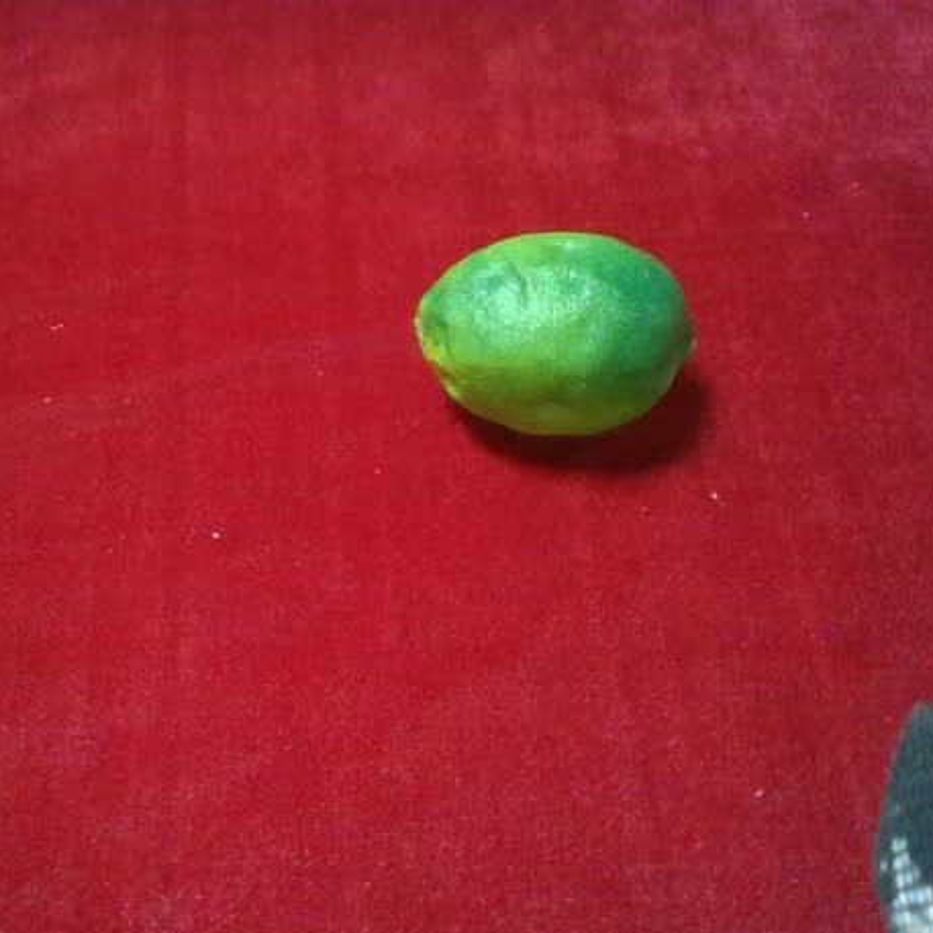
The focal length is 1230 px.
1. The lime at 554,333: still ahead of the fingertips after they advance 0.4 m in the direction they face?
nope
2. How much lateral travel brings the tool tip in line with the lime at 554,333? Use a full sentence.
The lateral offset of the lime at 554,333 from the gripper fingertips is 0.061 m to the right.
